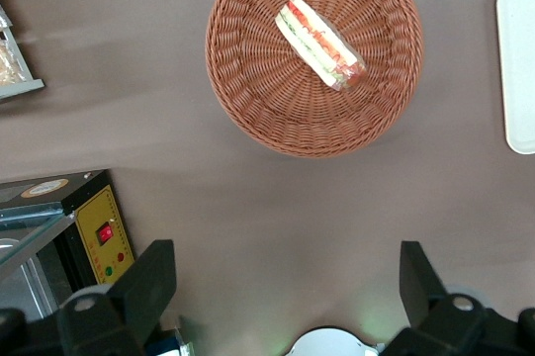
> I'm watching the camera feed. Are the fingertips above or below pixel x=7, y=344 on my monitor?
Above.
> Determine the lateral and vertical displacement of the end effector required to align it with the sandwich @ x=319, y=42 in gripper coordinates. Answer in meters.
0.015 meters to the right / 0.100 meters up.
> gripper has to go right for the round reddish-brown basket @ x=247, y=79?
No.
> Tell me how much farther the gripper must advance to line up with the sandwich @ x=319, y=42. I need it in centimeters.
32.6 centimeters.
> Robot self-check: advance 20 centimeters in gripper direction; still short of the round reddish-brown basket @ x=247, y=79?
Yes.
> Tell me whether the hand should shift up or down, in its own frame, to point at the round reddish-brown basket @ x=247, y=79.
Up.
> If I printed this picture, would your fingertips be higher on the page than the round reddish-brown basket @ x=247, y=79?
No.
